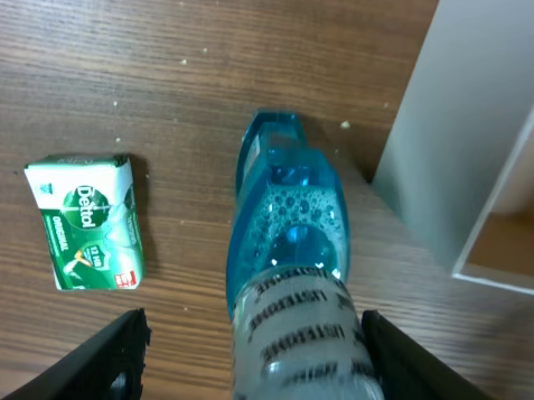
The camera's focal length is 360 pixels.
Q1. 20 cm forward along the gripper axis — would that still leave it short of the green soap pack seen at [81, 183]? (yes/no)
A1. no

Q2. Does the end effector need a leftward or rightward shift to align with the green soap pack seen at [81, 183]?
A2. It's left for the green soap pack seen at [81, 183].

